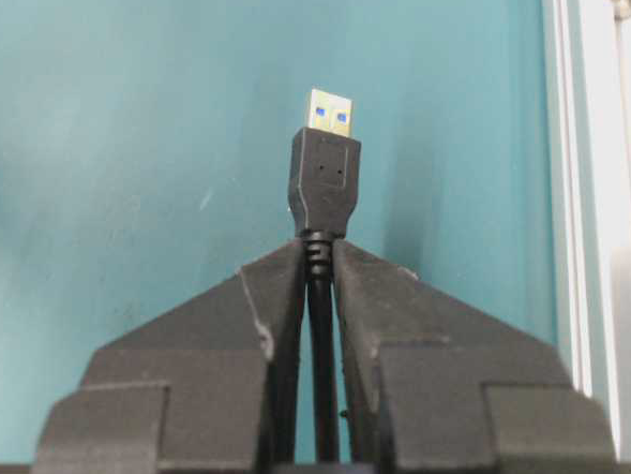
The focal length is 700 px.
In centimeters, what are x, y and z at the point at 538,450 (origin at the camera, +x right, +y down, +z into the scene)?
(2.1, 2.0, 6.6)

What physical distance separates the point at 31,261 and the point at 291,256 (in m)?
0.095

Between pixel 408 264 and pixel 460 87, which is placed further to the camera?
pixel 460 87

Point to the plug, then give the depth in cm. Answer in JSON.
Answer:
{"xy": [325, 173], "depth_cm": 16.3}

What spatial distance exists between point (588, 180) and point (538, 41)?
7.3 centimetres

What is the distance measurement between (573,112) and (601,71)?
1.5cm

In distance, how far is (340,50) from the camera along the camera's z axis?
23.7 centimetres

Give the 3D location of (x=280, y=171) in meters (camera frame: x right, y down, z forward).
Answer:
(-0.011, -0.020, 0.215)

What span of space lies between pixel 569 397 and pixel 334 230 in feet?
0.305

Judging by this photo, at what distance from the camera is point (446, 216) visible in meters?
0.216

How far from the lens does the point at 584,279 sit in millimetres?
197

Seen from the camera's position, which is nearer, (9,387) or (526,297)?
(9,387)

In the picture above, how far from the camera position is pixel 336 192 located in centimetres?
16.3

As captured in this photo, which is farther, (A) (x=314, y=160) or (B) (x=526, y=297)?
(B) (x=526, y=297)

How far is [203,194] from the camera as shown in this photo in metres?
0.209

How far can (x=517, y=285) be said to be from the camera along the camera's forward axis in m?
0.210

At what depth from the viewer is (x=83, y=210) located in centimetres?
20.2

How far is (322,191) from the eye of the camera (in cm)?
16.2
